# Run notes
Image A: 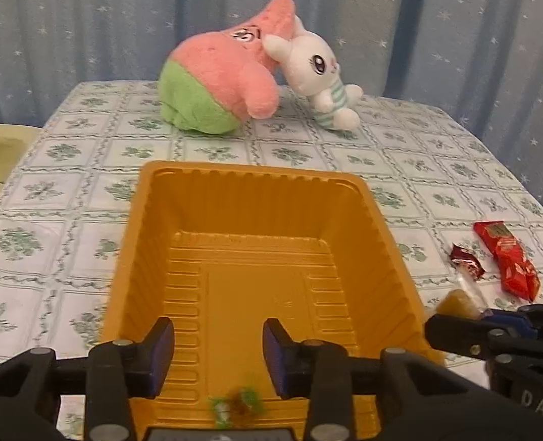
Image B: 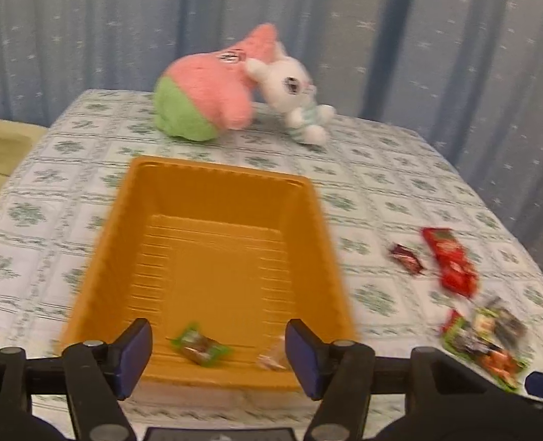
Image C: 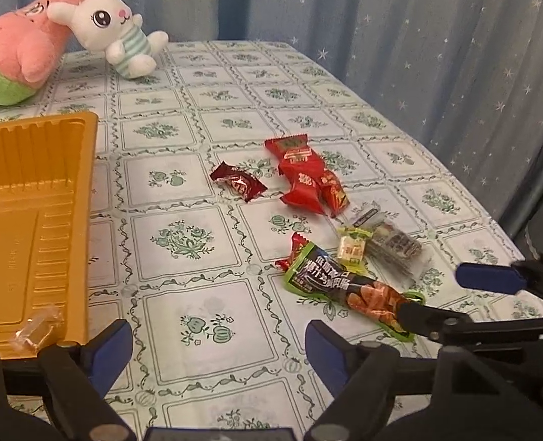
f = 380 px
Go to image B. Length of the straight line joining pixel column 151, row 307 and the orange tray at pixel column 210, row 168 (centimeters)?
17.0
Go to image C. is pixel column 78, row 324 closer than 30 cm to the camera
Yes
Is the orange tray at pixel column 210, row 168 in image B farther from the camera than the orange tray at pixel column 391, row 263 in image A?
Yes
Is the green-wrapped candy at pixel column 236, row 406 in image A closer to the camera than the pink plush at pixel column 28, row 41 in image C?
Yes
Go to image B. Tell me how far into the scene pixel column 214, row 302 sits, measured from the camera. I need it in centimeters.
34.7
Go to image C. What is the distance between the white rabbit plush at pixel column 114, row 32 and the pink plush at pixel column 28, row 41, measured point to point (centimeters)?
12.8
